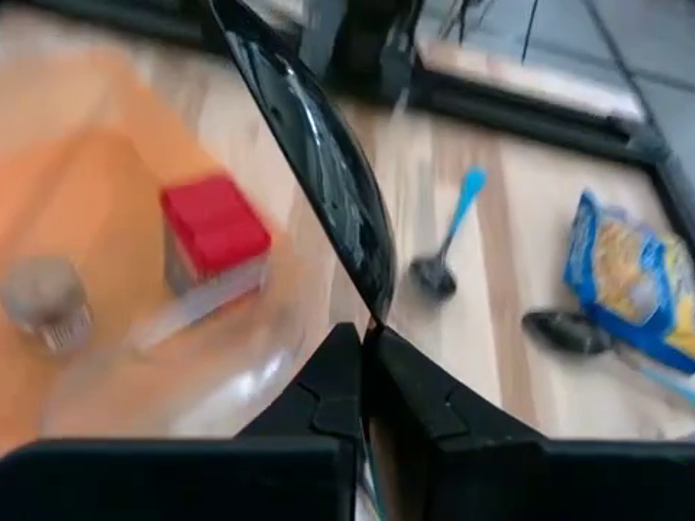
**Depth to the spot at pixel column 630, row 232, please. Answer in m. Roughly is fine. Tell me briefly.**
The distance from the camera to the spot at pixel column 630, row 232 is 0.44 meters.

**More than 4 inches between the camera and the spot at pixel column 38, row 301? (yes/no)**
Yes

